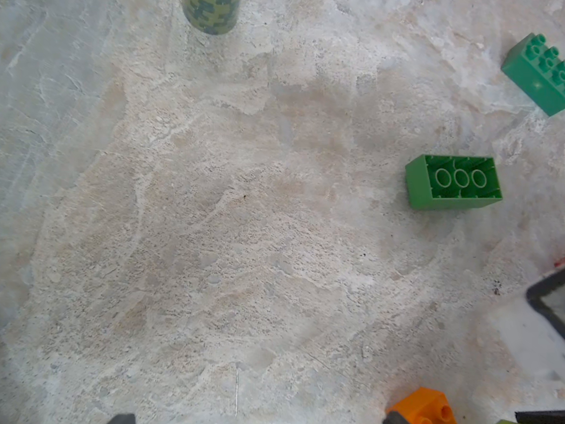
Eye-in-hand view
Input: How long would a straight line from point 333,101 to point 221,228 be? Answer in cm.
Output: Roughly 12.5 cm
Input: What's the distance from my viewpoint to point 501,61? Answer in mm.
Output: Roughly 326 mm
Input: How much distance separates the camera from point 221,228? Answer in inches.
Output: Roughly 7.8 in
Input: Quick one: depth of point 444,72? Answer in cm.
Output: Roughly 29.8 cm
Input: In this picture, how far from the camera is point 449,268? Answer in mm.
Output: Roughly 245 mm
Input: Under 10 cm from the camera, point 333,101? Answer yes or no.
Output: No
